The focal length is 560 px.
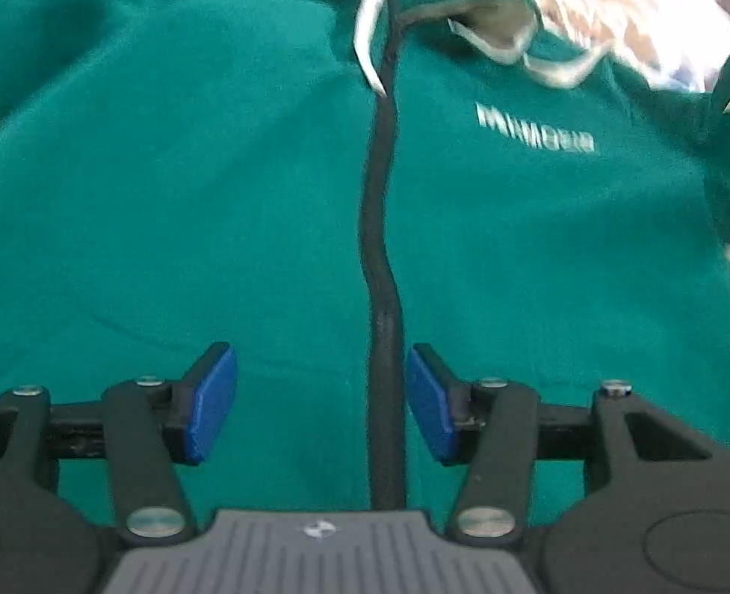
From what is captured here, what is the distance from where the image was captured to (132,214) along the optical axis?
21.7cm

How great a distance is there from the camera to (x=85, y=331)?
18.3 cm

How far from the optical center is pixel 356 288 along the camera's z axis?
243 millimetres

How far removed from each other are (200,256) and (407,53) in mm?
287

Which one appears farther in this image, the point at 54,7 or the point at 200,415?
the point at 54,7

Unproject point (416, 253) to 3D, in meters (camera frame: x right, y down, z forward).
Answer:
(0.025, -0.021, 0.272)

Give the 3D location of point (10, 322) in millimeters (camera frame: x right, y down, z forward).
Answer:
(-121, 12, 167)

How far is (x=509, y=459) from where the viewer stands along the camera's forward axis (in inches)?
3.14

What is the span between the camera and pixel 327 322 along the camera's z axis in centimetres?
22.6

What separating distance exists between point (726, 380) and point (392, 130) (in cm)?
24.8

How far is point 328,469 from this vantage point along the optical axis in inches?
7.50

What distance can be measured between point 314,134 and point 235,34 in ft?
0.279

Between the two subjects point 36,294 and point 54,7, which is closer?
point 36,294

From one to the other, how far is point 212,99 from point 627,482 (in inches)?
10.59

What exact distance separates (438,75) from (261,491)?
347mm

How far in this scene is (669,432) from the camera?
0.278ft

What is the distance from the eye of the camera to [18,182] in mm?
185

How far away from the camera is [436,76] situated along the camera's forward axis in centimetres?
41.2

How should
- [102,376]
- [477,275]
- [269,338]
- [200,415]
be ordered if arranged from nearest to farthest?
[200,415]
[102,376]
[269,338]
[477,275]

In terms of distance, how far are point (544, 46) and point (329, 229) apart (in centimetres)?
32.8

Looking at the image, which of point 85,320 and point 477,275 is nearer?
point 85,320

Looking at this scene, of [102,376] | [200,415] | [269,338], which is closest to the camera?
[200,415]

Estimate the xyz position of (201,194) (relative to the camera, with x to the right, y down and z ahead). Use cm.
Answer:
(-7.3, -4.5, 24.1)
